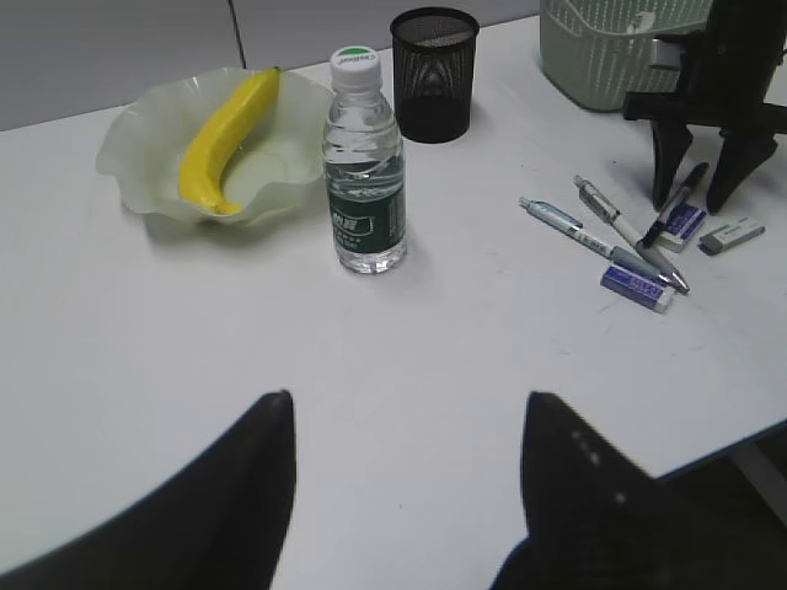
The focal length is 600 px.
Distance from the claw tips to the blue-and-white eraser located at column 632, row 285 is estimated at 37.8cm.
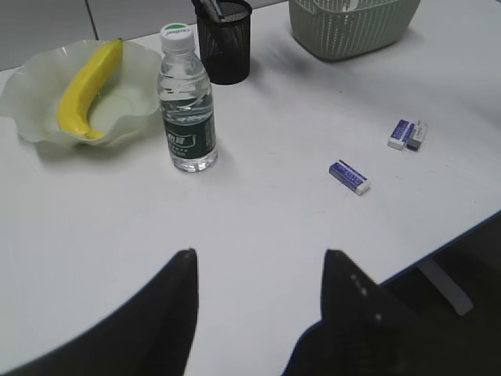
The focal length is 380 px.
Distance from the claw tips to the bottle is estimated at 30.7cm.
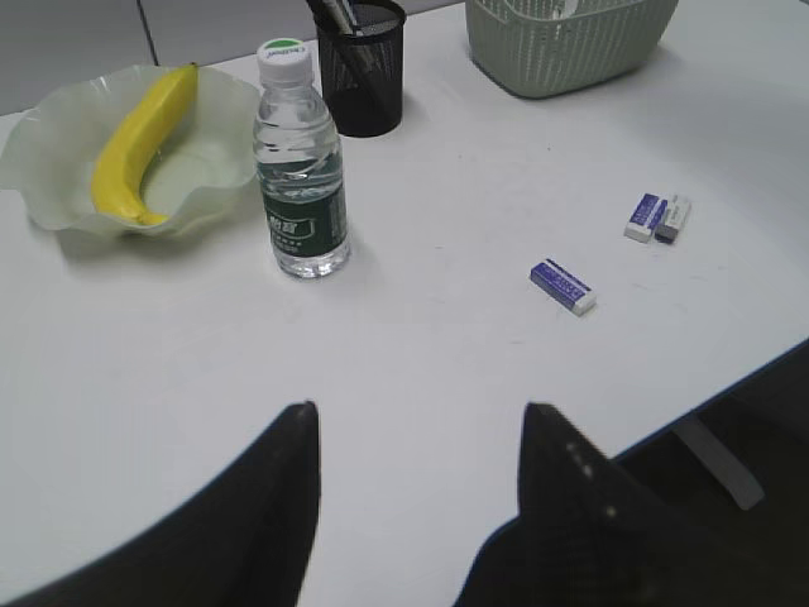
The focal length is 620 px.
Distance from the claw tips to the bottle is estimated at 30.7cm.
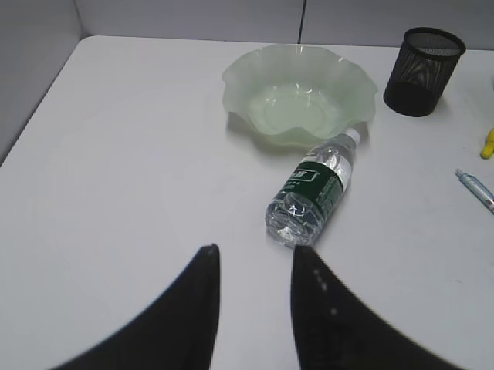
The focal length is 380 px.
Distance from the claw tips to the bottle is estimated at 26.4cm.
